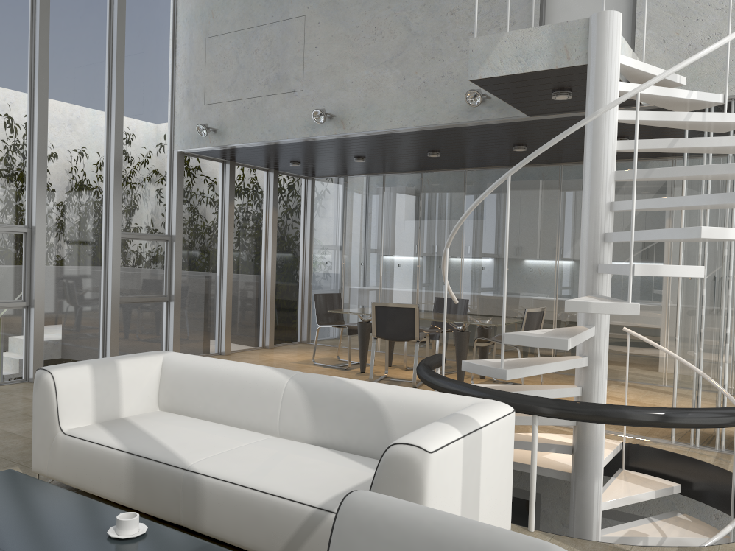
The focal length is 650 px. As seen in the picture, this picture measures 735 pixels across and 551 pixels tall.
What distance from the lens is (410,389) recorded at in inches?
133

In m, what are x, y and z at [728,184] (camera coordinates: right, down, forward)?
(2.74, -0.69, 4.96)

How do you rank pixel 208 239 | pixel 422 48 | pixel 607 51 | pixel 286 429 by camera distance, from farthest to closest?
pixel 208 239, pixel 422 48, pixel 607 51, pixel 286 429

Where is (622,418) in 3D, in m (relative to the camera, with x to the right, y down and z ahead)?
(1.24, 0.70, 3.18)

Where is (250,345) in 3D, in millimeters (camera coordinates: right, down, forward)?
(-1730, 1031, 9667)

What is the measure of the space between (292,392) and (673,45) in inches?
158

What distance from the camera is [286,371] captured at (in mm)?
3820

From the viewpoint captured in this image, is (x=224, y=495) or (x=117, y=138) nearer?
(x=224, y=495)

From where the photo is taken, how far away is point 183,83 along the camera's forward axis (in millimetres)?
8178

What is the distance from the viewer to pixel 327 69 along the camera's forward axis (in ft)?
22.9

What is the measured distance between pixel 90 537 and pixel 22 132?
5673 millimetres

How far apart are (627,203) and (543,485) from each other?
3546 mm

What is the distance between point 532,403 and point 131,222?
5.96 meters

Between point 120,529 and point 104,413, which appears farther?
point 104,413

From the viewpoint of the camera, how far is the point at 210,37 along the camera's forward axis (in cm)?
792

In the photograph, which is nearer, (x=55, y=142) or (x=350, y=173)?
(x=55, y=142)

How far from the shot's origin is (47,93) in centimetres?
679

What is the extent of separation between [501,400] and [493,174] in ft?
19.2

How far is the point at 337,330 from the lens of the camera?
10.3 metres

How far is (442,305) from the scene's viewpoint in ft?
28.4

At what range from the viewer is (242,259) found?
31.0 ft

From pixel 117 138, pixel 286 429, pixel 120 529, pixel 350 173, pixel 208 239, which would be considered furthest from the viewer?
pixel 350 173

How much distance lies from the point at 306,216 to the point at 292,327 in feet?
5.94
